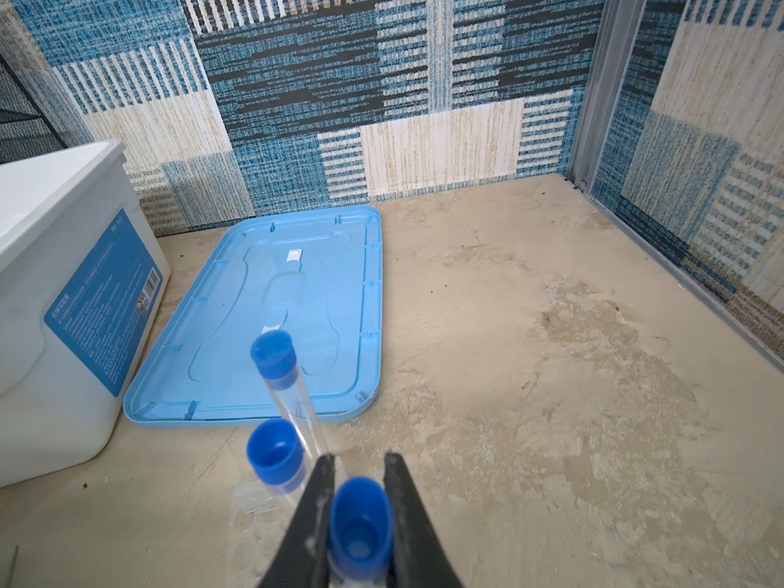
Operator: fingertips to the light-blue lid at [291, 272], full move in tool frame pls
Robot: left 8.5 cm; down 8.9 cm; forward 33.7 cm
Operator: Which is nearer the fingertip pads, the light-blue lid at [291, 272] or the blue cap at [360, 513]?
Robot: blue cap
